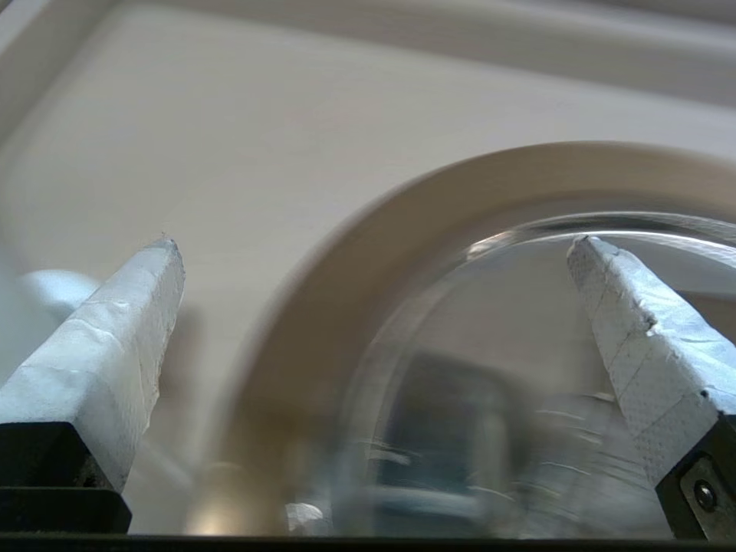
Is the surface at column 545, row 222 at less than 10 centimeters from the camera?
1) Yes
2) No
2) No
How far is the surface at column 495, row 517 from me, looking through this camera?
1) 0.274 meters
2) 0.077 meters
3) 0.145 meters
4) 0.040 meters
3) 0.145 meters
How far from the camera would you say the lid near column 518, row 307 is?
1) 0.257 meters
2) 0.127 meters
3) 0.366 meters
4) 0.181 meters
4) 0.181 meters
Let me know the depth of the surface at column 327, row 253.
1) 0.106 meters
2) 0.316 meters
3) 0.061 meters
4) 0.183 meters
4) 0.183 meters
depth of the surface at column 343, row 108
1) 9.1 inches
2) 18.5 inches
1) 9.1 inches
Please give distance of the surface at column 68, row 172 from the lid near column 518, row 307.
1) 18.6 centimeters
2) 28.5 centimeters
1) 18.6 centimeters
